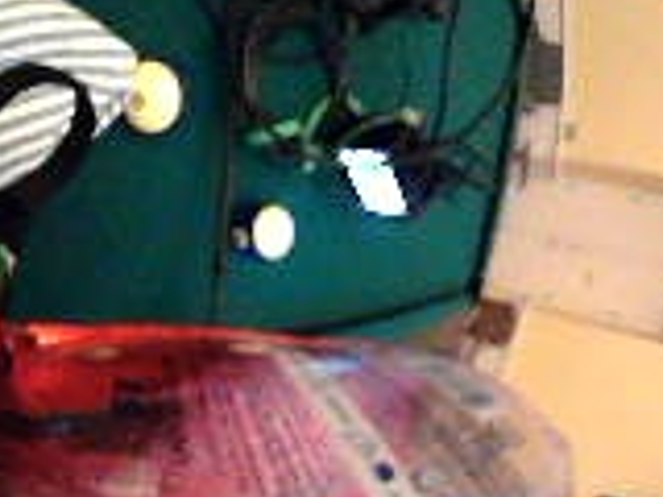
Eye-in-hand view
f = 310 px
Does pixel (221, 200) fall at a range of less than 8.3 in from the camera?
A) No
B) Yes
A
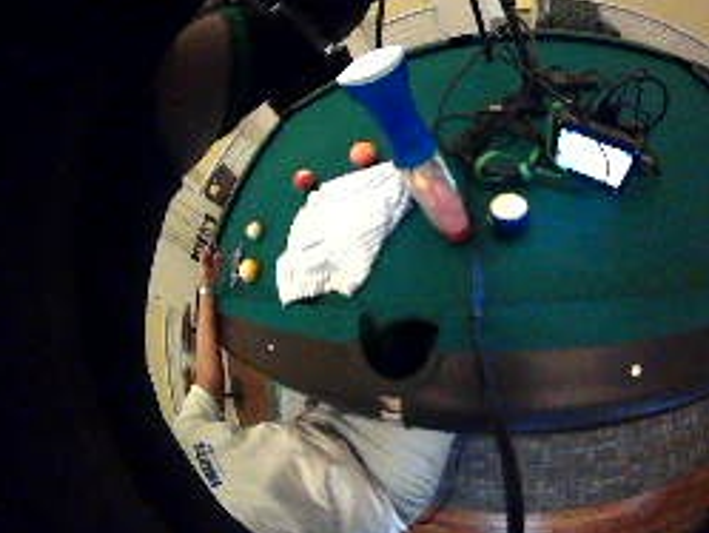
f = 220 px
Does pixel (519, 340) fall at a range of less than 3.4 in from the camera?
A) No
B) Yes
A
